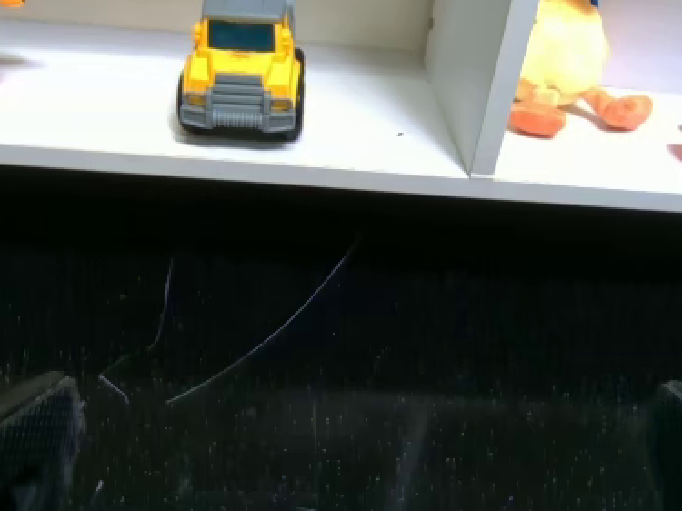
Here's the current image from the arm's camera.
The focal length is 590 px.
> quick q: the spot at (530, 235) under 40 in from the cam? True or false?
true
> Compute the depth of the spot at (501, 304) in camera coordinates. No need to be exact.
15 in
> Work out how far the spot at (671, 93) is from the camera's viewpoint. No need to be exact.
17 in
> Which one's nearer, the spot at (328, 408) or the spot at (62, 450)?
the spot at (62, 450)
